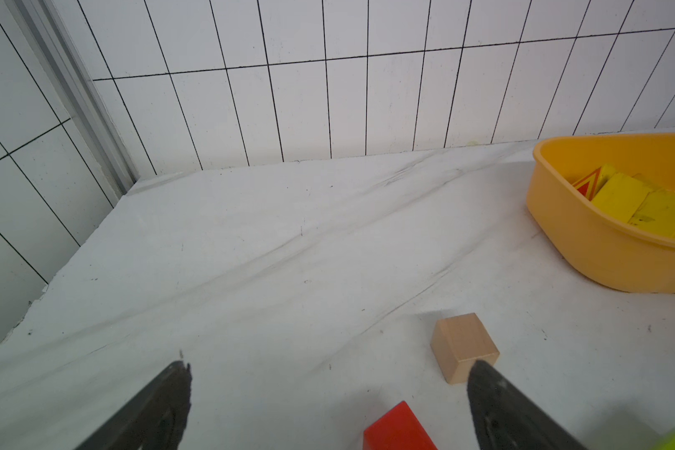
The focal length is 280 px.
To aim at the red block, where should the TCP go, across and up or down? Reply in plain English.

4.0 cm to the right and 7.5 cm down, then it's aligned.

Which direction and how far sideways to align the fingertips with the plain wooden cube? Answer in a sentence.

It comes to 9.2 cm to the right.

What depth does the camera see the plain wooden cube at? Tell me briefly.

Roughly 17.9 cm.

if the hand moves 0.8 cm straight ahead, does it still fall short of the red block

Yes

